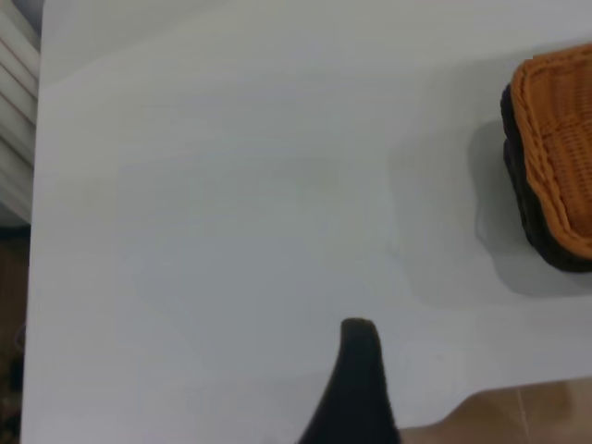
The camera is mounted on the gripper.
Q: Can you see a white slatted wall? Return a boolean.
A: True
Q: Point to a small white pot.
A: Not in view
